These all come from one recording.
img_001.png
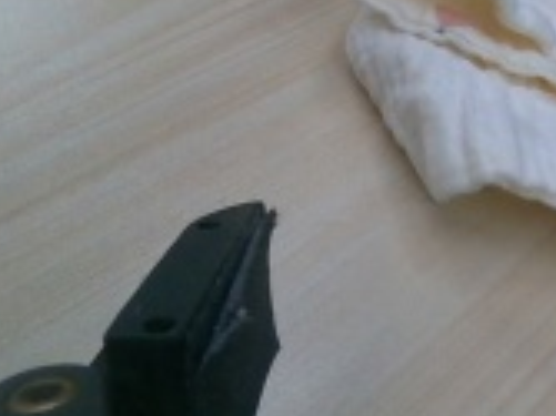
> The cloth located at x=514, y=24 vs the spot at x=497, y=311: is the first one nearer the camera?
No
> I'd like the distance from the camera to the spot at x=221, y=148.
0.195 m
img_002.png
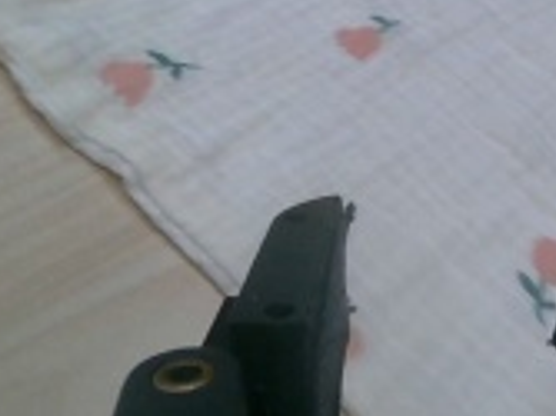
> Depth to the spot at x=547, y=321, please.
0.193 m
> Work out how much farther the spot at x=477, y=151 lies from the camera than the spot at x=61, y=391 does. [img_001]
0.113 m
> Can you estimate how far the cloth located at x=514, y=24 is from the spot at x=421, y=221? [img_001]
0.072 m
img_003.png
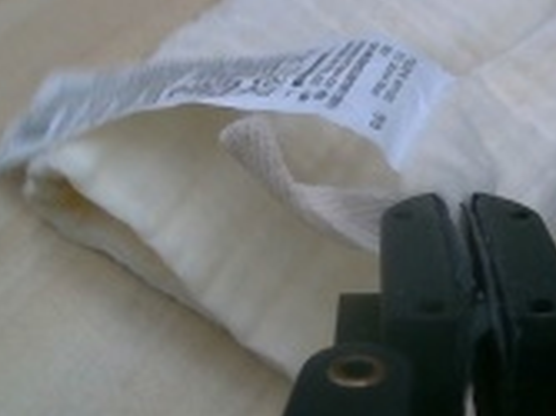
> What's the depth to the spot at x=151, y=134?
0.140 m
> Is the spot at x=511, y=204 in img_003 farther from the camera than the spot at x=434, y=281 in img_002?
No
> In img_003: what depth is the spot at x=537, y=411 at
0.074 m
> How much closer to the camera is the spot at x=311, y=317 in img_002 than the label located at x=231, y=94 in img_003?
0.065 m
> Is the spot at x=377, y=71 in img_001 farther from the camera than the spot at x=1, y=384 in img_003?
Yes
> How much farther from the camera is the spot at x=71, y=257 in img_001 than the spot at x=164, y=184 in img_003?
0.033 m
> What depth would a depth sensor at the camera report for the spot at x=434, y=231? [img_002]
0.204 m
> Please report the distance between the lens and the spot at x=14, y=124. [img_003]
0.162 m
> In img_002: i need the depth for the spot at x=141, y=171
0.202 m
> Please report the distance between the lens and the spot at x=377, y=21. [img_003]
0.189 m
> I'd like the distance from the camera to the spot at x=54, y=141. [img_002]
0.203 m
